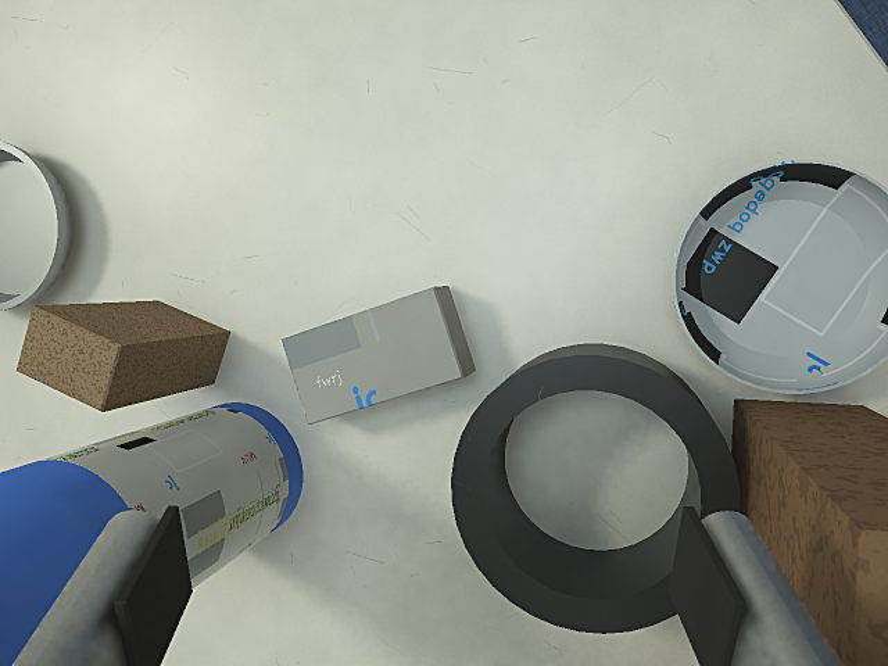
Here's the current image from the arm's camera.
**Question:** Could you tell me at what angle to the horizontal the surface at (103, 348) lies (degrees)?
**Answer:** Approximately 1°

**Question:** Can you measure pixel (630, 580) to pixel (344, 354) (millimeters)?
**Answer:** Approximately 142 millimetres

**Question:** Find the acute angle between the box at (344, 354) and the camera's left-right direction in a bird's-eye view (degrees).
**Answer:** Approximately 18°

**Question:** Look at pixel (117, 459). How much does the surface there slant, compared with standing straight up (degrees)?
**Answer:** Approximately 0°

